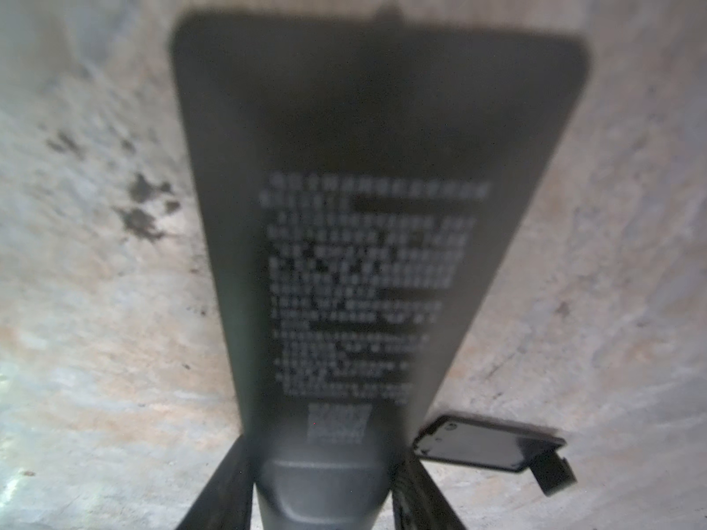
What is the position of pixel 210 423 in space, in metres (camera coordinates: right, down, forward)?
(-0.042, 0.044, 0.080)

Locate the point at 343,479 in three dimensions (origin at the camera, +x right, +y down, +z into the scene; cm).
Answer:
(-0.3, 5.5, 7.8)

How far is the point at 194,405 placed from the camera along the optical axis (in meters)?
0.075

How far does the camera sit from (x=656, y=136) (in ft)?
0.175

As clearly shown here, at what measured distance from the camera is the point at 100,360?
0.060m

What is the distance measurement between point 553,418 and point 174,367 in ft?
0.389

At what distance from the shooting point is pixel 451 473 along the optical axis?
12.3 cm

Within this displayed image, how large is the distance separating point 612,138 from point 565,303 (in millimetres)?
35

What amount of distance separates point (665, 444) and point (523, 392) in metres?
0.086

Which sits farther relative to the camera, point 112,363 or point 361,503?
point 361,503

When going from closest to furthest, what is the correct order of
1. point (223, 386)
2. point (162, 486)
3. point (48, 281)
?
point (48, 281), point (223, 386), point (162, 486)

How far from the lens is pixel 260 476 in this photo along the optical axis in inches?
3.05

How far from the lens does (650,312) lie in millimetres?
79

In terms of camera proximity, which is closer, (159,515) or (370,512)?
(370,512)

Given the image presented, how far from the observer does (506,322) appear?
74mm

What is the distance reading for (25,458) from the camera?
7.7cm

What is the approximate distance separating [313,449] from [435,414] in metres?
0.042
